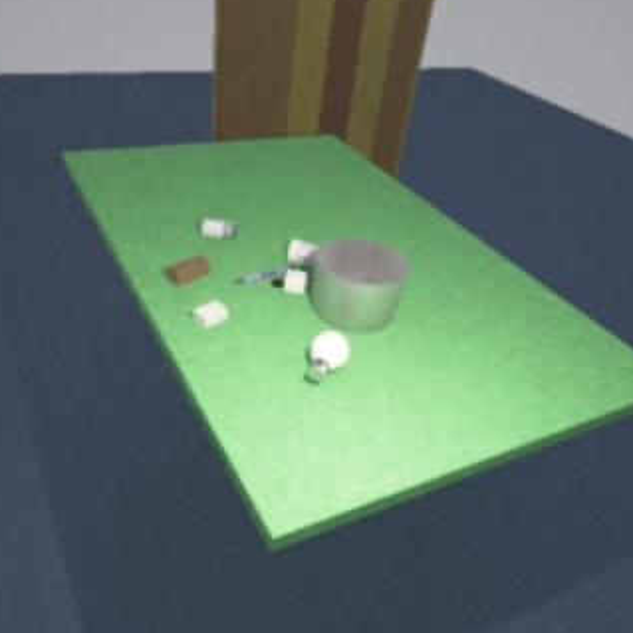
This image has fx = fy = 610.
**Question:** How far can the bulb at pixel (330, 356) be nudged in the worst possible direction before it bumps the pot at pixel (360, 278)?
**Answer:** roughly 6.6cm

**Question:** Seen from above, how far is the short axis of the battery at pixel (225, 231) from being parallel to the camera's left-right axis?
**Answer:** roughly 89 deg

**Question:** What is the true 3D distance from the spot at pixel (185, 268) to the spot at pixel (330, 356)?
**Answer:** roughly 33.2cm

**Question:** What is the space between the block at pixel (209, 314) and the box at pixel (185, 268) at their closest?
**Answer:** roughly 9.5cm

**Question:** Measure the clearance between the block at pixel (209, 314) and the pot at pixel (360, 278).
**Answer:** roughly 14.8cm

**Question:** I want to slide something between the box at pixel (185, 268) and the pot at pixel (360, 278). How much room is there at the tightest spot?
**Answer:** roughly 19.2cm

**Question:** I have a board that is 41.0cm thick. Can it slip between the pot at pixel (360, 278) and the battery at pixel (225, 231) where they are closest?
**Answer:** no

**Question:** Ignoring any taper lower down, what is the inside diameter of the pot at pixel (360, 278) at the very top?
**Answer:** roughly 15.2cm

